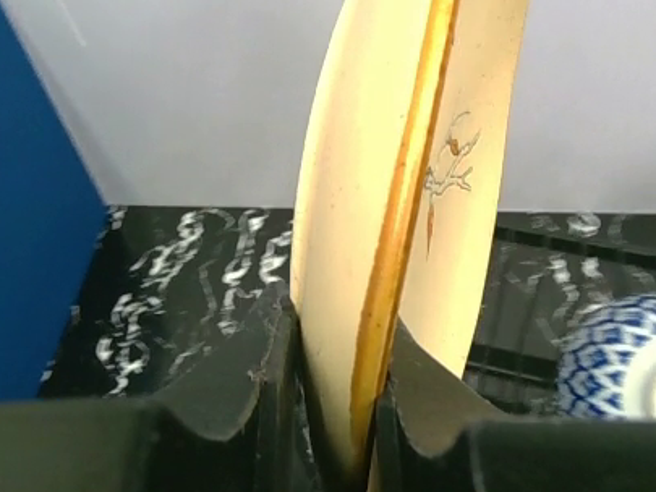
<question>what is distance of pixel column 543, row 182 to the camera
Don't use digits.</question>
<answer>six hundred eighty-five millimetres</answer>
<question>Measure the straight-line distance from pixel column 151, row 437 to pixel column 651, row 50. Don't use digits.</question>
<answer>six hundred twelve millimetres</answer>
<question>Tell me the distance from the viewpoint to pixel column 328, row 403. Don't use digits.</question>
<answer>one hundred four millimetres</answer>
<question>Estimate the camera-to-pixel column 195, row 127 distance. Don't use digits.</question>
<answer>six hundred forty-nine millimetres</answer>
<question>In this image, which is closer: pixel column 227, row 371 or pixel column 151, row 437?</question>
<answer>pixel column 151, row 437</answer>
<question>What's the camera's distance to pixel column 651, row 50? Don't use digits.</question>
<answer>five hundred forty-one millimetres</answer>
